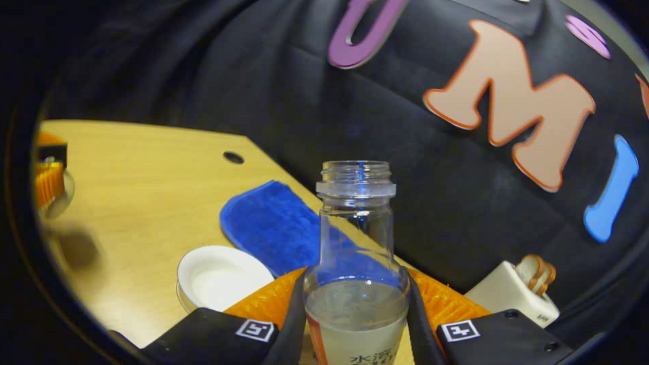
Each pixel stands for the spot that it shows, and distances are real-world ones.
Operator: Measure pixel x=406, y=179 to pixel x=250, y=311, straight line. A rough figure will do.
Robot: 43 cm
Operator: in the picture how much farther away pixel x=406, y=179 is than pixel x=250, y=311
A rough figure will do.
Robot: 36 cm
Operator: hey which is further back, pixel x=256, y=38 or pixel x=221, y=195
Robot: Pixel x=256, y=38
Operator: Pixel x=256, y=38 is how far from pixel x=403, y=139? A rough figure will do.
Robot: 58 cm
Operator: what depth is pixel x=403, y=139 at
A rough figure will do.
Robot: 43 cm
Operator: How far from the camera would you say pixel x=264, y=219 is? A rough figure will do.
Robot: 36 cm
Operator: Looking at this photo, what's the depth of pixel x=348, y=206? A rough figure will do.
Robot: 9 cm
